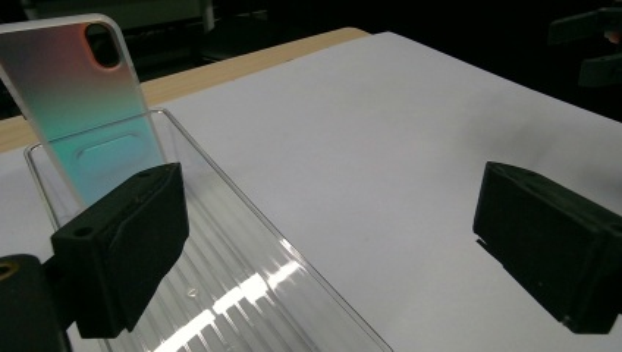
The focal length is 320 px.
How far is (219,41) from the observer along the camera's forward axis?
1.04m

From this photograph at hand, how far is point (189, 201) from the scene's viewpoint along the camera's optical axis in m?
0.29

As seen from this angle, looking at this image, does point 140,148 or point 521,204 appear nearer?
point 521,204

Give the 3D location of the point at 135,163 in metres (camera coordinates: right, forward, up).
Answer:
(-0.147, 0.267, 0.011)

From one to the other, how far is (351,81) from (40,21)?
0.38 meters

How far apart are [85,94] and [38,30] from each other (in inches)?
1.77

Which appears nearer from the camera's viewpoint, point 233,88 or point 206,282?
point 206,282

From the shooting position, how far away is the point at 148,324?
0.693 ft

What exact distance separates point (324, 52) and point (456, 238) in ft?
1.30

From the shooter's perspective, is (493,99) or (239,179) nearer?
(239,179)

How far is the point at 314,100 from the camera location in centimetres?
43.8

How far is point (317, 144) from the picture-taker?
371 millimetres

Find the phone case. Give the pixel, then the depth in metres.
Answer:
[88, 110], 0.229 metres

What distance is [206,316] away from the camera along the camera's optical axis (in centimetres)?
22.0

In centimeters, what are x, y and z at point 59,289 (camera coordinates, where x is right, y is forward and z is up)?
(-4.7, 5.9, -2.1)

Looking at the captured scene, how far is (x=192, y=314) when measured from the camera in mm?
220

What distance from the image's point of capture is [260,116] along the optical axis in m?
0.40

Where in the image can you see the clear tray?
(242,292)

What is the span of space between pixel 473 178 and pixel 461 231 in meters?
0.09
